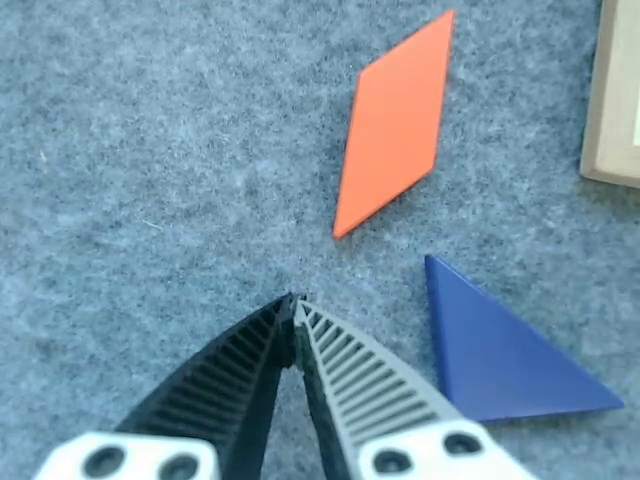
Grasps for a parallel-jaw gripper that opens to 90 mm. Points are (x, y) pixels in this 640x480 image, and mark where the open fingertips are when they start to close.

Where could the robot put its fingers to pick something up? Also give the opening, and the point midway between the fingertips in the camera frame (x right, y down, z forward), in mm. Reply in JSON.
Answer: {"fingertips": [[433, 437], [545, 292]], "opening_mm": 51, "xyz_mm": [47, 34, 126]}

